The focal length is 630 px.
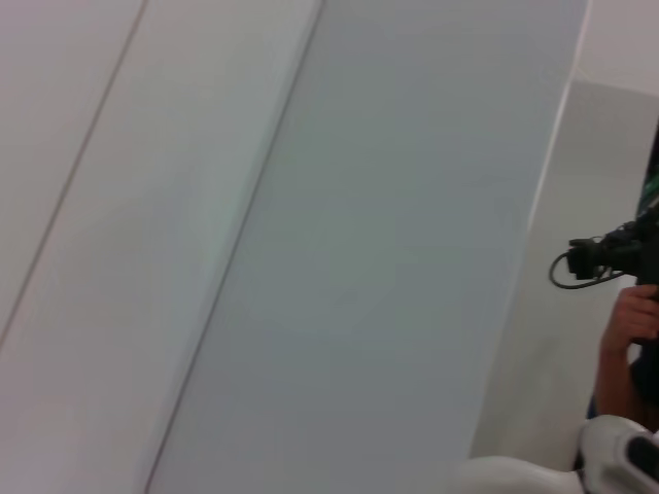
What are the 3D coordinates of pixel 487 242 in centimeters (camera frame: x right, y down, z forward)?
(21.6, -0.9, 82.1)

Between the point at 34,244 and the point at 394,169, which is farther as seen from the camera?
the point at 394,169

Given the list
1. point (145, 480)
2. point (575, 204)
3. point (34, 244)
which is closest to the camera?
point (34, 244)

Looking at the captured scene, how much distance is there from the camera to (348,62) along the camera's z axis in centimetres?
89.0

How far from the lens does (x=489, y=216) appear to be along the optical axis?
82.6cm

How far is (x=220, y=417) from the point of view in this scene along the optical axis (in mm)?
822

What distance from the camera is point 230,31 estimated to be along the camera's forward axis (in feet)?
2.333

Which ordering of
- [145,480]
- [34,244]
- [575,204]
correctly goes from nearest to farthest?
[34,244]
[145,480]
[575,204]

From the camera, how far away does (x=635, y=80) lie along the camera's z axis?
131.9 centimetres

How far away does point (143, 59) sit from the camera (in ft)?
1.890

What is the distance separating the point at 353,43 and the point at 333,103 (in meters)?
0.093

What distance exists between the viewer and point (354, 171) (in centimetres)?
85.7

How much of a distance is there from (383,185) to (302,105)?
0.547 feet

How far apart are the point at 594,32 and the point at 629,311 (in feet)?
2.393

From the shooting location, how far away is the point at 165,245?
69.6cm

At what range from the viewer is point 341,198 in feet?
2.795

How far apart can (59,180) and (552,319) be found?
3.354 feet

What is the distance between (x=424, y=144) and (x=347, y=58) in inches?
6.69

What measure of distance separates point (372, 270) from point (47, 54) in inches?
19.03

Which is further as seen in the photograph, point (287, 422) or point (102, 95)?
point (287, 422)

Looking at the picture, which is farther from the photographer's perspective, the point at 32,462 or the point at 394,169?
the point at 394,169

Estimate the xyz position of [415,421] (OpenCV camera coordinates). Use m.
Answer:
(0.117, 0.217, 0.794)

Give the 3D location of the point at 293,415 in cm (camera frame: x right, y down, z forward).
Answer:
(-3.7, 21.5, 81.3)
